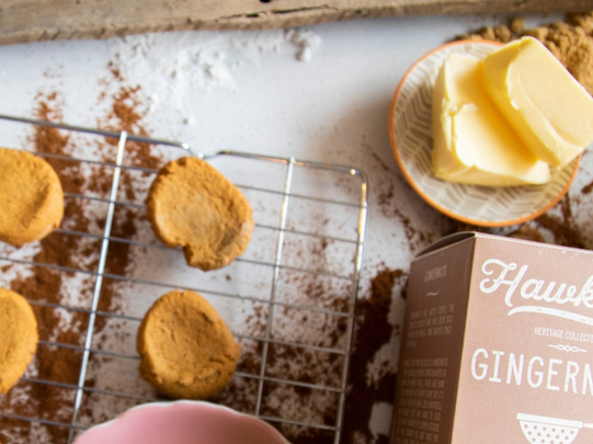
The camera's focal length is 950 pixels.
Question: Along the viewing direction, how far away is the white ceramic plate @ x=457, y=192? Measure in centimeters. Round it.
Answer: 48 cm.

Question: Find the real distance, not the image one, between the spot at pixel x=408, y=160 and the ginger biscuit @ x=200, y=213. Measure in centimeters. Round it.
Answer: 11 cm.

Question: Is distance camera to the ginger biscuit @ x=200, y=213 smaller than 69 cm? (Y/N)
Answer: Y.

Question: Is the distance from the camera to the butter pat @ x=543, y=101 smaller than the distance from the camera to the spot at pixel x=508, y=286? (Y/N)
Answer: N.

